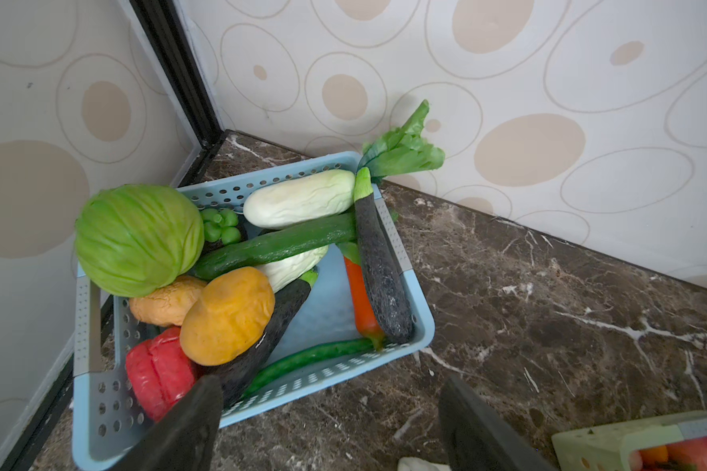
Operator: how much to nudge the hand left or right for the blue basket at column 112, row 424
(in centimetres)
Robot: left: 17.2 centimetres
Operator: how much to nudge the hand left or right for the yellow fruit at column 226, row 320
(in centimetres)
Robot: left: 8.2 centimetres
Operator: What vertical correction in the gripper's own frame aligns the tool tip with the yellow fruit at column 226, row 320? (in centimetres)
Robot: down: 6.7 centimetres
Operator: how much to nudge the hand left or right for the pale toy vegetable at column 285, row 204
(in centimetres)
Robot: left: 4.3 centimetres
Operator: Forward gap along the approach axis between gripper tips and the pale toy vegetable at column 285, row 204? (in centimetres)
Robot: 20.9 centimetres
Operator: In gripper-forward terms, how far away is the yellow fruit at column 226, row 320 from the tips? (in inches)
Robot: 4.3 inches
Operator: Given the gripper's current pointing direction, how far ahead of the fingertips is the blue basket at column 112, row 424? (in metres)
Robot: 0.071 metres
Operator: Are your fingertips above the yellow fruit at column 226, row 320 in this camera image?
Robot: no
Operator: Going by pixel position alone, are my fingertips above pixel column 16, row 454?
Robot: yes
